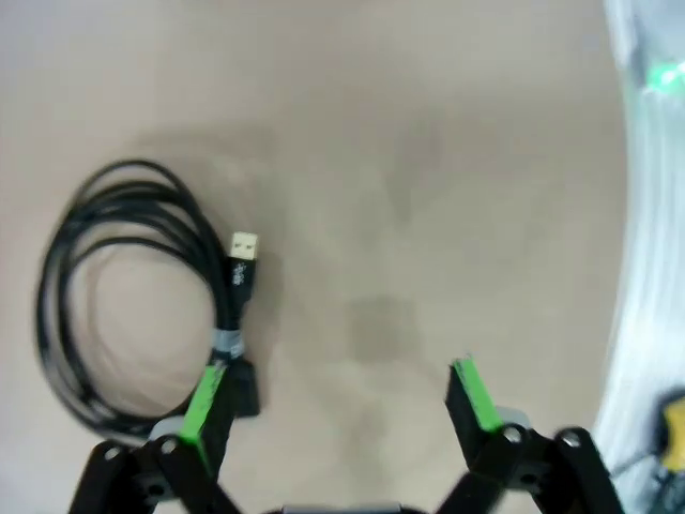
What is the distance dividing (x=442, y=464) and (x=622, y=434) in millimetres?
329

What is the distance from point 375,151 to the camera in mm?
198

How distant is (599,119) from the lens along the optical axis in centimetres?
19.2

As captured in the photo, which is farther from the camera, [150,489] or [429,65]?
[429,65]

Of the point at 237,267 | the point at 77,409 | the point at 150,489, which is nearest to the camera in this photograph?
the point at 150,489

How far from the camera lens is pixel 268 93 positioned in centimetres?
19.9

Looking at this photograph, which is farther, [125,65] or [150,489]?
[125,65]

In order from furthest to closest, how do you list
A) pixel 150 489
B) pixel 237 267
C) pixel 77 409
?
pixel 77 409
pixel 237 267
pixel 150 489

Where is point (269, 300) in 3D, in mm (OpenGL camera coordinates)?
(-39, -20, -205)

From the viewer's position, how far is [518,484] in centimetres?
9.2

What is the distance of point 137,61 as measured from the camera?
0.655 ft

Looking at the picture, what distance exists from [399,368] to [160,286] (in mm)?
144

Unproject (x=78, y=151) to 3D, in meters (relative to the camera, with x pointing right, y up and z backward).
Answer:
(-0.172, 0.073, -0.204)

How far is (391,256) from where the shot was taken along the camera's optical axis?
201 mm

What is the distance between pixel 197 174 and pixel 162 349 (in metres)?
0.105

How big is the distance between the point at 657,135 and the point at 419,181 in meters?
0.366

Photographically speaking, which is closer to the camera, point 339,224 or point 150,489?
point 150,489

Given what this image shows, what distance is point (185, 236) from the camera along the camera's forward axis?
0.642 ft

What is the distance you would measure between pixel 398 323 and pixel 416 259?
35 mm

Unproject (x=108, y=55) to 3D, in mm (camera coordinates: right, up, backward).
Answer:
(-157, 140, -200)

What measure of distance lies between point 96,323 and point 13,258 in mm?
95

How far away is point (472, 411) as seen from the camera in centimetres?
10.7

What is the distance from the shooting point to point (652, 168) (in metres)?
0.328
